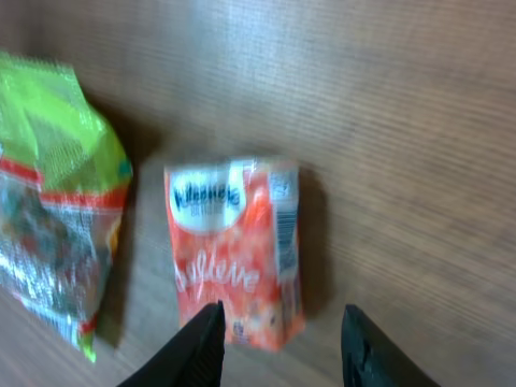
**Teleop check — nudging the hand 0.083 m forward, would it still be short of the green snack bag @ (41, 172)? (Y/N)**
Y

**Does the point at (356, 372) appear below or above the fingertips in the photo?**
below

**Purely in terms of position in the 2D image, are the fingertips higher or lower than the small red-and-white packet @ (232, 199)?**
lower

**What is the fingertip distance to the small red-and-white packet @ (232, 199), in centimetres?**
5.2 cm

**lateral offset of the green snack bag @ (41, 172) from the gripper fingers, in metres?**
left: 0.136 m

